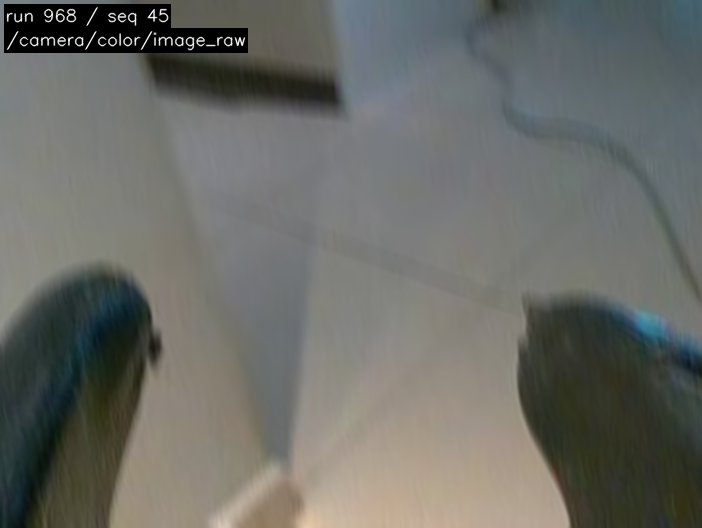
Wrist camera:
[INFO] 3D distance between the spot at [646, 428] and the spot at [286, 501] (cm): 88
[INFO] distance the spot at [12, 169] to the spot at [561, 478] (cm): 54
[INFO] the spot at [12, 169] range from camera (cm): 55
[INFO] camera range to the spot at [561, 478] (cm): 10
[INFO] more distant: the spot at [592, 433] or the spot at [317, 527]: spot at [317, 527]
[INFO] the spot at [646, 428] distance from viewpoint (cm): 8
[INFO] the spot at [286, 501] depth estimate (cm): 91
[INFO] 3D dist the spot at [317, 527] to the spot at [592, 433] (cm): 89
